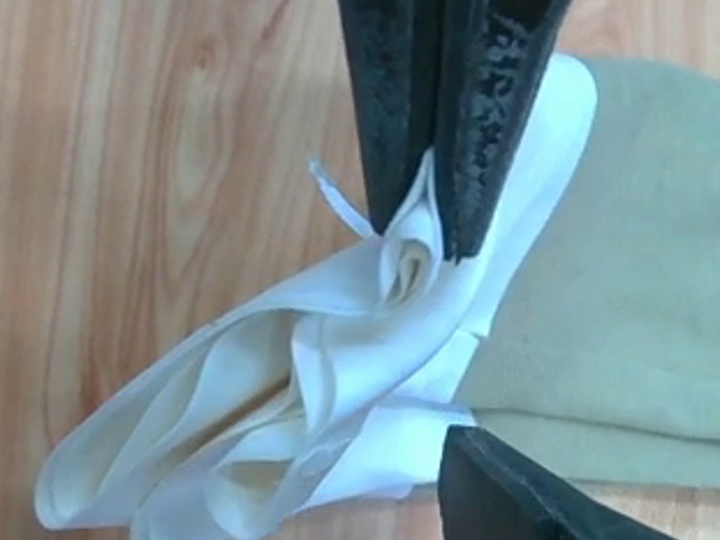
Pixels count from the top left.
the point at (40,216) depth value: 168 mm
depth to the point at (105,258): 172 mm
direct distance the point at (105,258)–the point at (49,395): 26 mm
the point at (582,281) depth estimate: 224 mm
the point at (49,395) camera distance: 165 mm
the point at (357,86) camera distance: 96 mm
